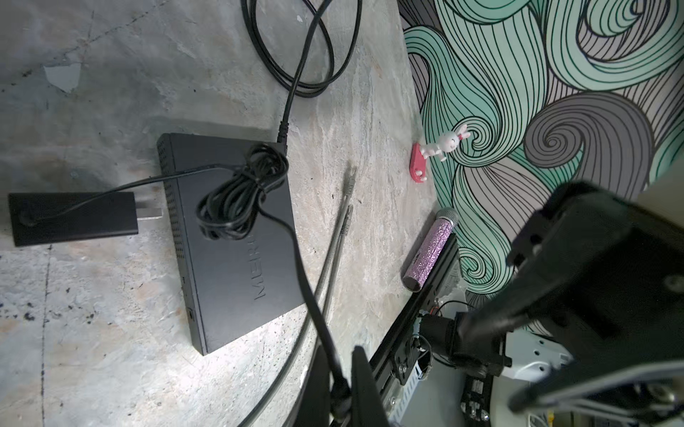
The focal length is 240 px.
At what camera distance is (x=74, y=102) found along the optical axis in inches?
6.20

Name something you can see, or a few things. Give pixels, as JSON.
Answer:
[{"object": "black power cord", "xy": [300, 273]}]

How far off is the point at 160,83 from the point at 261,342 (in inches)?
9.24

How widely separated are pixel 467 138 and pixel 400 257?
343 mm

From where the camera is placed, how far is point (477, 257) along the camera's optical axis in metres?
0.681

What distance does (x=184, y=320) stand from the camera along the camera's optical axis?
0.645 feet

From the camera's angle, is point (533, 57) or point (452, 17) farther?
point (452, 17)

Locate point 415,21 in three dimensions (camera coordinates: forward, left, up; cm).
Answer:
(55.1, -18.2, 42.6)

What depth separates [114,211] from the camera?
5.81 inches

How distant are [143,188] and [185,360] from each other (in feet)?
0.433

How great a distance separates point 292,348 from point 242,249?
131mm

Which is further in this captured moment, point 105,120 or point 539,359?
point 539,359

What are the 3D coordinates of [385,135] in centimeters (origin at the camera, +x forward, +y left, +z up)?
(43.7, -8.8, 14.2)

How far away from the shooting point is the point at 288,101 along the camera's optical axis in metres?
0.258

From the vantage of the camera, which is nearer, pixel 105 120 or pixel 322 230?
pixel 105 120

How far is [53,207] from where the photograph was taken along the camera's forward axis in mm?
129

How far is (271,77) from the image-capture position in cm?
26.9

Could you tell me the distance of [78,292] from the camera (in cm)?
15.4
